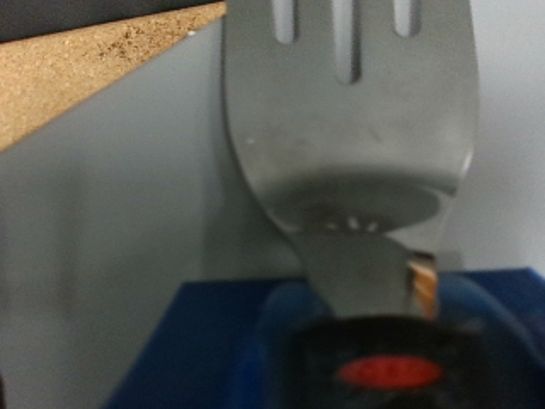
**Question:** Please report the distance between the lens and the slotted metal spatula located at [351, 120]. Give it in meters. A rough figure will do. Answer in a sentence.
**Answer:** From where the picture was taken, the slotted metal spatula located at [351, 120] is about 0.09 m away.

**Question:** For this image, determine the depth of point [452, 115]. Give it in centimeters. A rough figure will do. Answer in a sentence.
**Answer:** The estimated depth of point [452, 115] from the camera is 9 cm.

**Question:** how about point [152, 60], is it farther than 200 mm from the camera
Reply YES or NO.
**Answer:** NO

